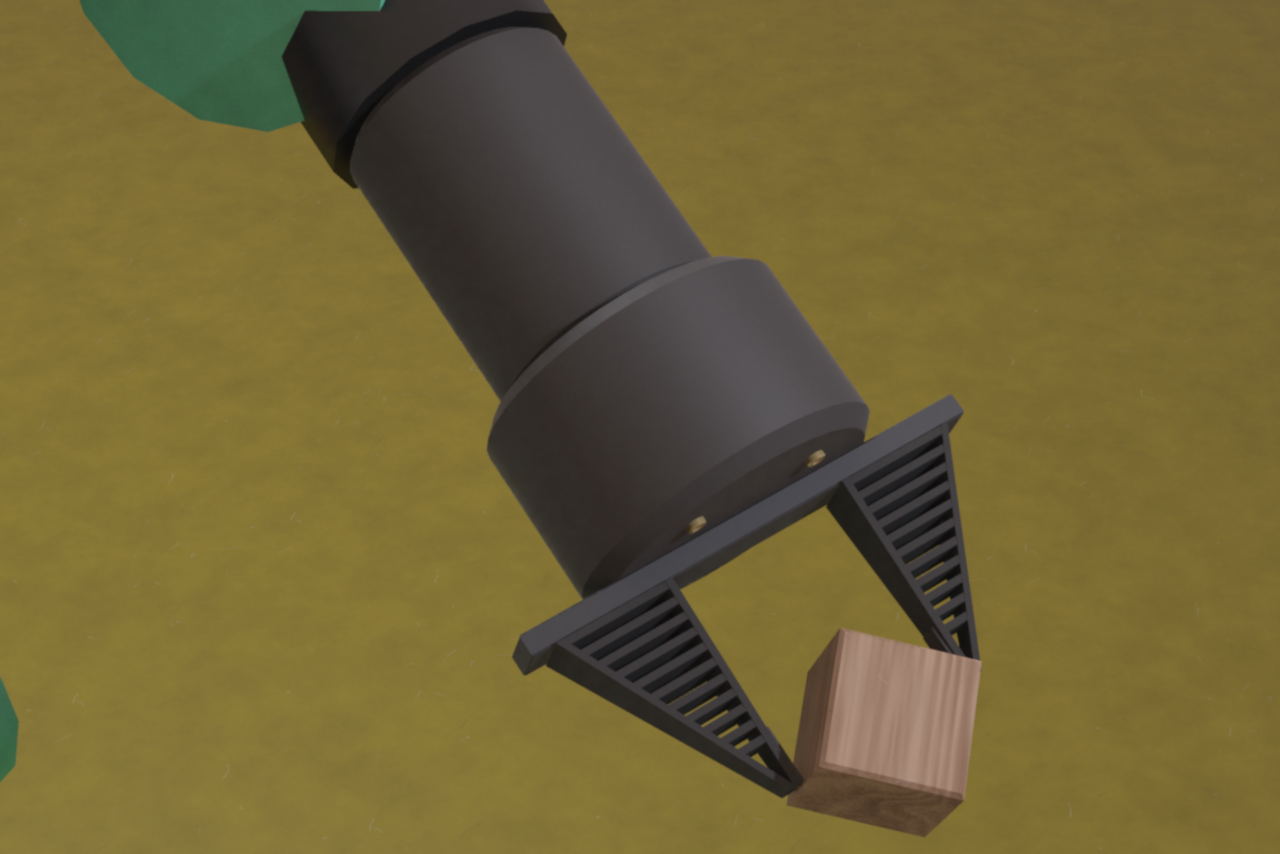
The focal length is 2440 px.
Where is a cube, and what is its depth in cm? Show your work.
Location: (885, 733)
Endpoints: (865, 823), (907, 644)
Span in pixels = sqrt((907 - 865)^2 + (823 - 644)^2) = 184 px
True span: about 4.4 cm
Depth = focal length * true span / span in pixels = 2440 * 4.4 / 184 = 58.3 cm
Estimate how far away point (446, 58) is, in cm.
58.1
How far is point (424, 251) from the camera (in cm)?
58.5
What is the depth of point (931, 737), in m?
0.55
